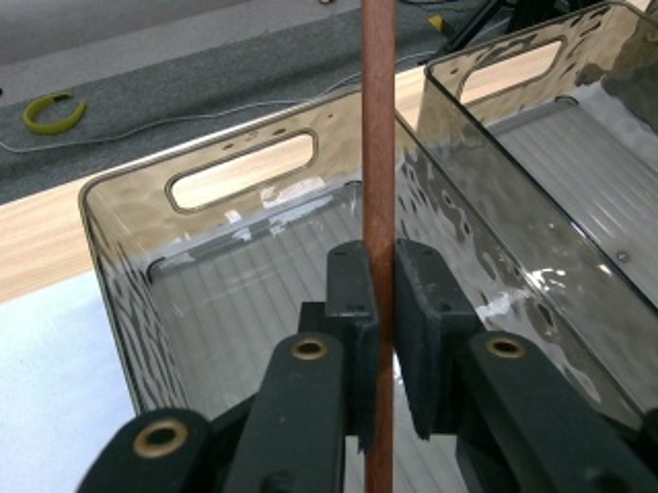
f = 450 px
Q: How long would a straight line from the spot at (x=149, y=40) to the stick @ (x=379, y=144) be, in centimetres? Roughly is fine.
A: Roughly 169 centimetres.
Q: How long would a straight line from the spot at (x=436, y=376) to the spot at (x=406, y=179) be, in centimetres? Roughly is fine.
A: Roughly 18 centimetres.
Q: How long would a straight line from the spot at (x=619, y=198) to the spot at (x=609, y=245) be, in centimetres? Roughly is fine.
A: Roughly 4 centimetres.
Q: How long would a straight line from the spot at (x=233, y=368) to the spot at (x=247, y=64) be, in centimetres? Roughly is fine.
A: Roughly 139 centimetres.
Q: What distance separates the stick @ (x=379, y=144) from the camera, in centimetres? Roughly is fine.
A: Roughly 9 centimetres.
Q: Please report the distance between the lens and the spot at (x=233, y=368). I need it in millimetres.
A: Roughly 235 millimetres.
